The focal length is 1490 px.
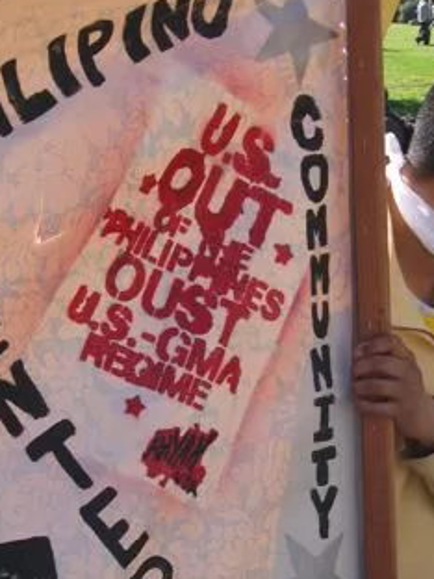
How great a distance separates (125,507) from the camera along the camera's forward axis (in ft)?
5.87

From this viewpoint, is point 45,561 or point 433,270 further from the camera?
point 433,270

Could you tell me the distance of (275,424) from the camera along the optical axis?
189cm

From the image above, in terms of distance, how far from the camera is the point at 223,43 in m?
1.84

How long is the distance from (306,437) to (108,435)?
0.27 meters

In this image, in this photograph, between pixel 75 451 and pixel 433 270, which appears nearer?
pixel 75 451

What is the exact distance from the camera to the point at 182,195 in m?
1.83

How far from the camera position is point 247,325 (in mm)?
1869

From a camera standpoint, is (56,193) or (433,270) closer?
(56,193)

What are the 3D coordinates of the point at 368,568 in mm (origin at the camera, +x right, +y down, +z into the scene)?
(195, 361, 1905)

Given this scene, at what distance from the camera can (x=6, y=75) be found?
173cm

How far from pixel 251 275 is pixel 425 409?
284mm

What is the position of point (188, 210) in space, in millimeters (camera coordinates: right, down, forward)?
(-35, -96, 1836)

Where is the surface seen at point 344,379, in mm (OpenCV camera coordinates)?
(164, 116, 1915)

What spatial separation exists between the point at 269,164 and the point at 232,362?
0.83 feet

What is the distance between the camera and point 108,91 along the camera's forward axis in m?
1.78

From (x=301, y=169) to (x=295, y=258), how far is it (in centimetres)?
11

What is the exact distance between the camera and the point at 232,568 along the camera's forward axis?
6.07ft

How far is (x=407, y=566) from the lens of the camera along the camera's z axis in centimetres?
202

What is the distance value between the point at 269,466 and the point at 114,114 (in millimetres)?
481

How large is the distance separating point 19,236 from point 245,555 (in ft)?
1.61
